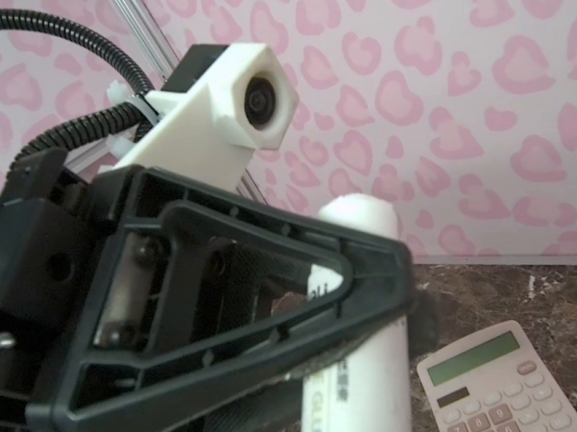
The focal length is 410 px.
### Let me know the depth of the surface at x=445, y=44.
477 millimeters

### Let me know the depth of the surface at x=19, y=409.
103 millimeters

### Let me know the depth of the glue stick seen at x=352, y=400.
86 millimeters

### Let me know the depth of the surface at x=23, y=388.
100 millimeters

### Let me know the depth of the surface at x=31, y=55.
682 millimeters

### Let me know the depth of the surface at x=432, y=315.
109 millimeters

